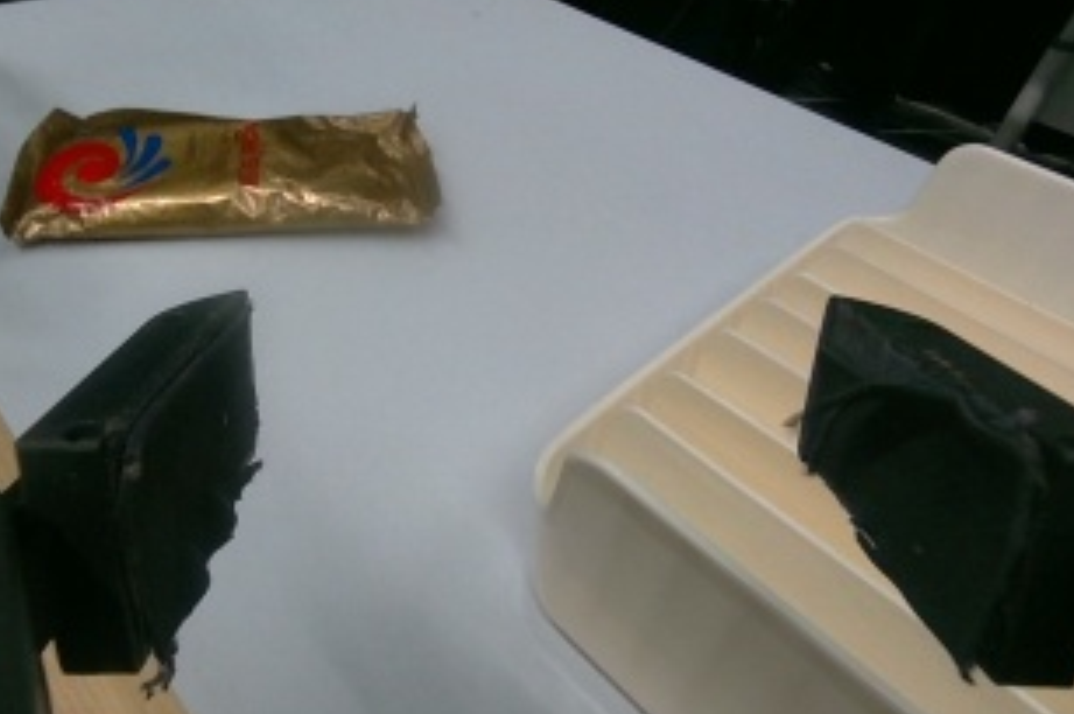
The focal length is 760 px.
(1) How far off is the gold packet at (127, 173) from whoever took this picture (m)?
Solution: The gold packet at (127, 173) sits about 0.35 metres away.
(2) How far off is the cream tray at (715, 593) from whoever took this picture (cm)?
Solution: Roughly 15 centimetres from the viewpoint.
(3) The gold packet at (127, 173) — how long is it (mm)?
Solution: Around 195 millimetres, longest side.
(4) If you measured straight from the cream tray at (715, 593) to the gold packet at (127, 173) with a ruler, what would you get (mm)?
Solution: Just about 305 millimetres.
